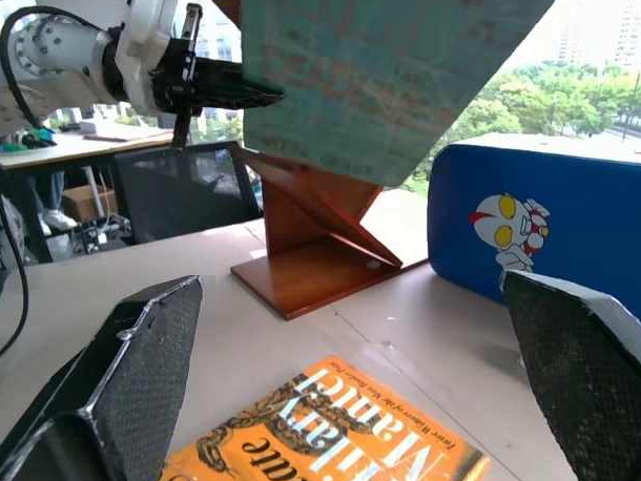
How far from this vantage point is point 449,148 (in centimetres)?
48.1

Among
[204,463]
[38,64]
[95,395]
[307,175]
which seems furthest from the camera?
[307,175]

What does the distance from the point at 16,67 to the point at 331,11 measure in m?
0.256

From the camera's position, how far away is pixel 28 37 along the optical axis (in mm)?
313

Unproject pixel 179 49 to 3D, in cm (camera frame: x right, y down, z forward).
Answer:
(-10.2, -13.8, 29.5)

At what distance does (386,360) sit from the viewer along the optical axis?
405mm

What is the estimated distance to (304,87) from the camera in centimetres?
32.9

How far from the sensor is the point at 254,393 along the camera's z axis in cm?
37.0

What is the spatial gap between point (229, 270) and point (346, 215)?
0.712ft

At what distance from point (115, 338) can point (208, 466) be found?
0.247 metres

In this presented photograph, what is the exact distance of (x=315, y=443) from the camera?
0.284 m

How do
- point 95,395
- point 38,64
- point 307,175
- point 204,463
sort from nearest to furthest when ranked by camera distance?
1. point 95,395
2. point 204,463
3. point 38,64
4. point 307,175

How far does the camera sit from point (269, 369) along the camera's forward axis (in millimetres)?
399

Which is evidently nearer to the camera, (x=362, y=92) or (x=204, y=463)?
(x=204, y=463)

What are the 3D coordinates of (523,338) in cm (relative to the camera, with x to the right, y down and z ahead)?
(4.5, 2.2, 9.2)

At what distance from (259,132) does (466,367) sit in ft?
0.972

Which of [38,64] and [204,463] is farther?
[38,64]

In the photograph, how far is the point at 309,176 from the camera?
0.481m

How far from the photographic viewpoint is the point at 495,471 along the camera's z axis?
11.55 inches

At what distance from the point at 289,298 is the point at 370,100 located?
10.55 inches

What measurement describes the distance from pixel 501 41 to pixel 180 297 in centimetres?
26.2

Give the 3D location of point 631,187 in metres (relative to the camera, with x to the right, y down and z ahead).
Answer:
(0.266, -0.046, 0.357)

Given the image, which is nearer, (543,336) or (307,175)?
(543,336)
